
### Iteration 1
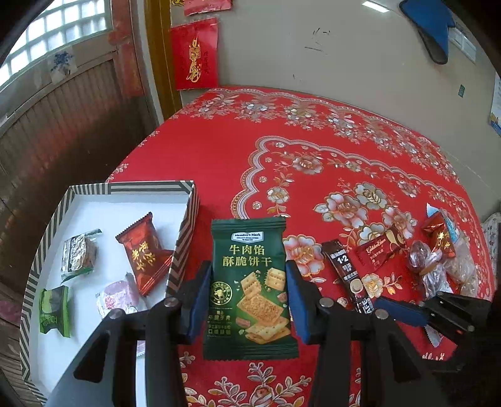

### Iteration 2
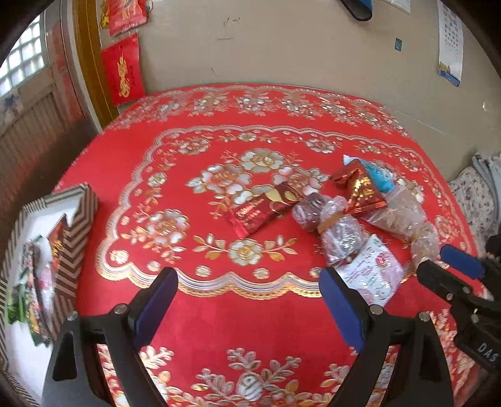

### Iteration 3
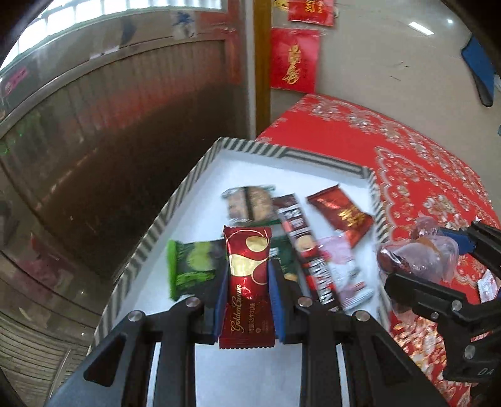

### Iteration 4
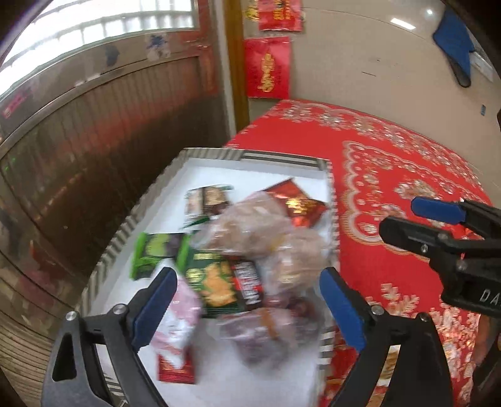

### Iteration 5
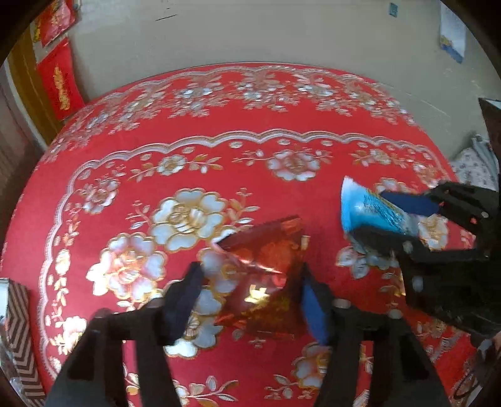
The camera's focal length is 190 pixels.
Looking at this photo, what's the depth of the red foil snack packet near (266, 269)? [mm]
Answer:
101 millimeters
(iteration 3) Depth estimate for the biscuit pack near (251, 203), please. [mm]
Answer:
196 millimeters
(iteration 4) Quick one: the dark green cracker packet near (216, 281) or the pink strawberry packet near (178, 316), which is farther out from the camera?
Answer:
the dark green cracker packet
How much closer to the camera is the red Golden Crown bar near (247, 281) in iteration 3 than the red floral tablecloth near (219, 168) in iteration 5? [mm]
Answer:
61 millimeters
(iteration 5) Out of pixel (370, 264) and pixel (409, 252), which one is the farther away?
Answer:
pixel (370, 264)
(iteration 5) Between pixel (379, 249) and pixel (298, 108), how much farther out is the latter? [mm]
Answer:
123 millimeters
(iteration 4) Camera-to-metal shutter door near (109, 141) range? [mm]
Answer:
314 millimeters
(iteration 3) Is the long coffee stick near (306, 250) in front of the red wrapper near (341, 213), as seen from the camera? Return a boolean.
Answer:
true
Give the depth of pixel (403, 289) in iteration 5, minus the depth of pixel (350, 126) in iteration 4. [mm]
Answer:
-314 millimeters
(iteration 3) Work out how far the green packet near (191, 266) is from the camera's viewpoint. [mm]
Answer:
147 millimeters
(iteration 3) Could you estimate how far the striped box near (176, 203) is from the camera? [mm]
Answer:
195 millimeters
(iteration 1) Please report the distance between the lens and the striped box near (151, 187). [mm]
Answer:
202 millimeters
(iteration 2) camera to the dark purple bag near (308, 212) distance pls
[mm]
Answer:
168 millimeters
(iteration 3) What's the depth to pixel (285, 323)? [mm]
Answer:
69 millimeters
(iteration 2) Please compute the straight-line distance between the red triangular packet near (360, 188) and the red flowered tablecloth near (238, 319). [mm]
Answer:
180 millimeters
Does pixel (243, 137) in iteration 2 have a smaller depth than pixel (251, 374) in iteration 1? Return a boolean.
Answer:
false
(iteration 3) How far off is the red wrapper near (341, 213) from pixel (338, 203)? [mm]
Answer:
14 millimeters
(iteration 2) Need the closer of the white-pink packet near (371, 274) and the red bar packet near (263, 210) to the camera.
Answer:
the white-pink packet
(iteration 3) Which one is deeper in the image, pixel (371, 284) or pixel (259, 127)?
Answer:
pixel (259, 127)
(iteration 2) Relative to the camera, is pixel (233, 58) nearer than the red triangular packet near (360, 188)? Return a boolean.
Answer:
false
